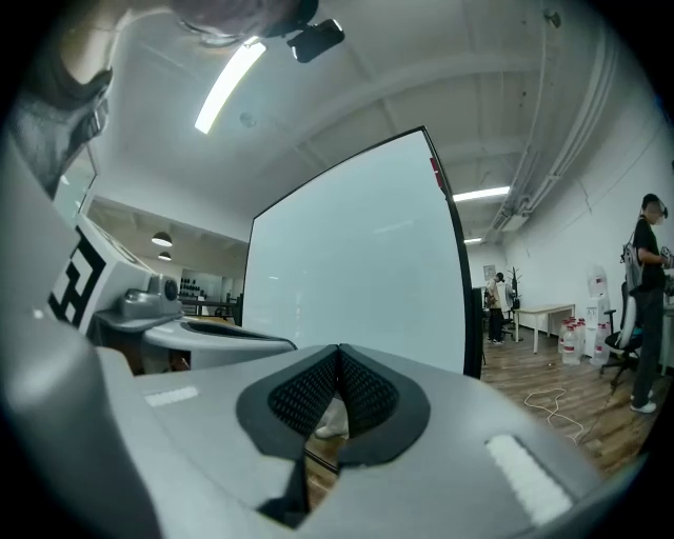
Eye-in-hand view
1. Between the point at (254, 318) and the whiteboard seen at (359, 262), which is nearer the lens?
The whiteboard seen at (359, 262)
2. Which of the point at (427, 195) and the point at (274, 130) is at the front, depth-wise?
The point at (427, 195)
3. Is the point at (257, 286) nearer the camera than the point at (203, 220), or is it the reverse?
The point at (257, 286)
4. What is the depth value of the point at (270, 297)?
33 inches
5. Camera distance of the point at (442, 277)?
14 inches
